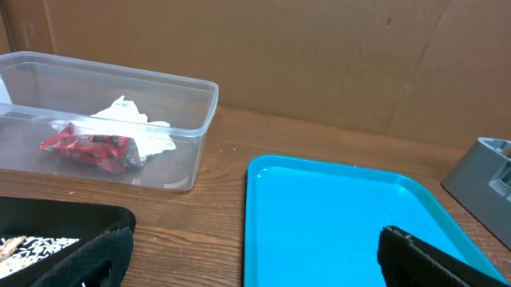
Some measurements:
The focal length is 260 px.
| the red wrapper along-axis offset from the fingertips | 20.0 cm |
| TCP lateral offset to the red wrapper | Left 17.6 cm |
